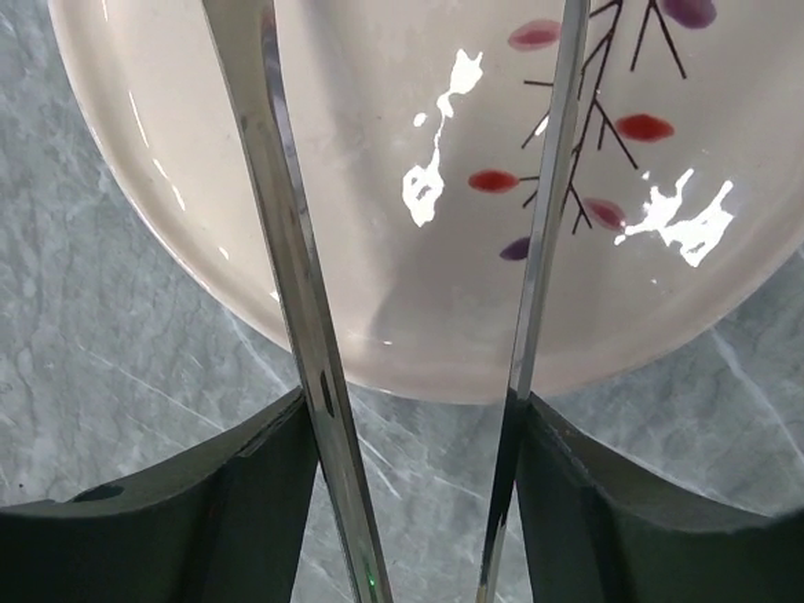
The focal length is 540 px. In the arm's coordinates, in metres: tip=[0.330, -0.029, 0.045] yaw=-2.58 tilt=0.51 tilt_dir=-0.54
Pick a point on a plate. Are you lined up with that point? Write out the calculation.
Plate: pixel (733, 110)
Going straight down, the gripper lands at: (440, 357)
Error right in the picture: about 0.070 m
Error up in the picture: about 0.074 m
Picture right, in the arm's axes = (cos(yaw), sin(yaw)) = (cos(-2.58), sin(-2.58)) = (-0.846, -0.533)
Picture up, in the arm's axes = (-sin(yaw), cos(yaw)) = (0.533, -0.846)
Move = error right * picture right + error up * picture up = 0.070 * (-0.846, -0.533) + 0.074 * (0.533, -0.846) = (-0.020, -0.100) m
Goal = tip + move = (0.330, -0.029) + (-0.020, -0.100) = (0.310, -0.129) m
Distance to move = sqrt((-0.020)^2 + (-0.100)^2) = 0.102 m
Lined up (within 0.02 m)? 0.102 >= 0.02, so no
